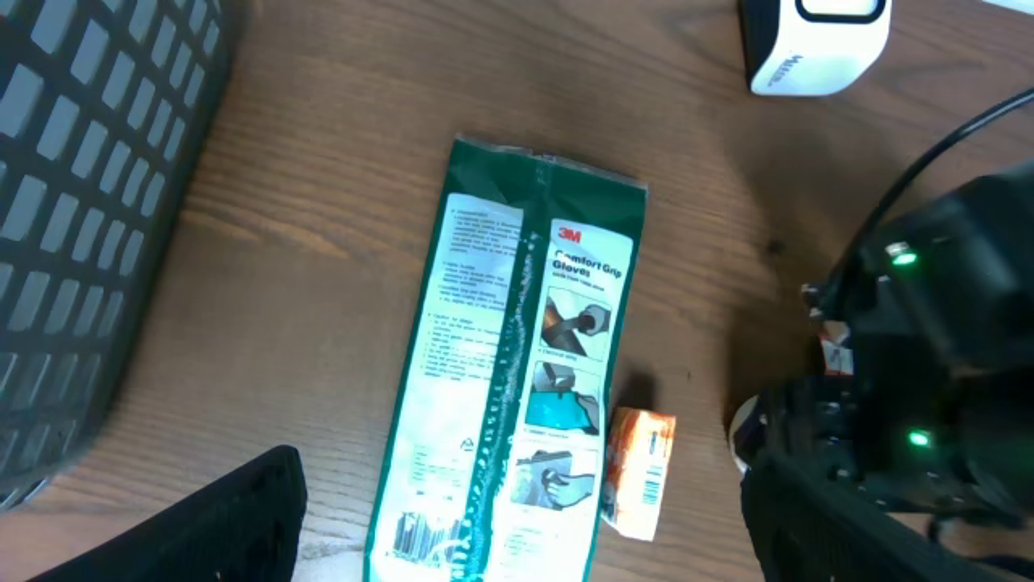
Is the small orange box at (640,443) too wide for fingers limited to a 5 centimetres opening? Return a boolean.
False
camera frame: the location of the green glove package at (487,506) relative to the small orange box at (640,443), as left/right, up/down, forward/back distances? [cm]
9.3 centimetres to the left; 3.4 centimetres down; 1.0 centimetres back.
